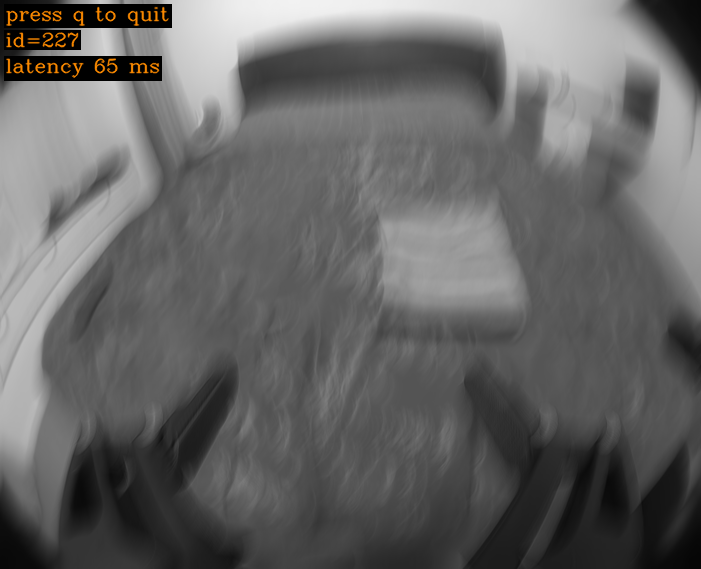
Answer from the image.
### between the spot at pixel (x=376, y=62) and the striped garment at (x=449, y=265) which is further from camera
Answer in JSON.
{"estimate": "spot at pixel (x=376, y=62)"}

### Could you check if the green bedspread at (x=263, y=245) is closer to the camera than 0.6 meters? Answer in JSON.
{"estimate": true}

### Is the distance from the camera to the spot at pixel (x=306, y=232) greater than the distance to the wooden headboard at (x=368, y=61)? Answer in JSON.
{"estimate": false}

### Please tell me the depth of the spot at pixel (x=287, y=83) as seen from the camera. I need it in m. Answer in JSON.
{"estimate_m": 1.361}

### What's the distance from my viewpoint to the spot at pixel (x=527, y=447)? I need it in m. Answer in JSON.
{"estimate_m": 0.052}

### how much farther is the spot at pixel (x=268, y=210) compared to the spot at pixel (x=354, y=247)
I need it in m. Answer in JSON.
{"estimate_m": 0.116}

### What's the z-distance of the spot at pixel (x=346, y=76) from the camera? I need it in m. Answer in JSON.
{"estimate_m": 1.300}

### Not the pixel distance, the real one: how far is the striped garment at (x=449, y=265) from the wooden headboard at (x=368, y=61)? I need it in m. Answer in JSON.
{"estimate_m": 1.648}

